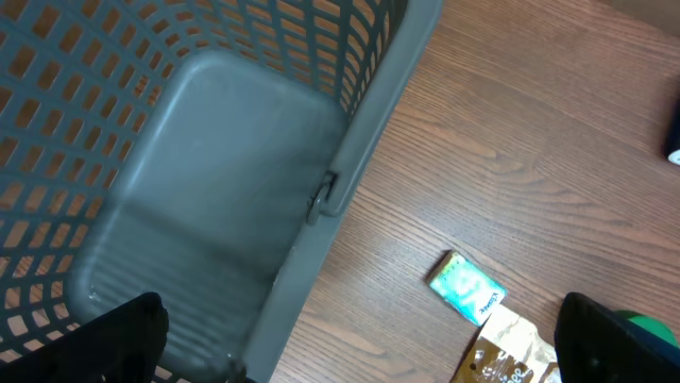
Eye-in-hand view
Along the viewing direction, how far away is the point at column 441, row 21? The depth is 462 mm.
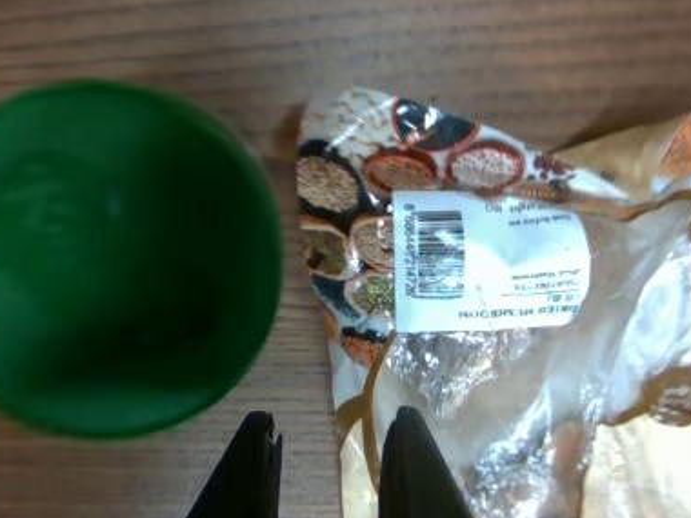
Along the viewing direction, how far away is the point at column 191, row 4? The depth is 170 mm.
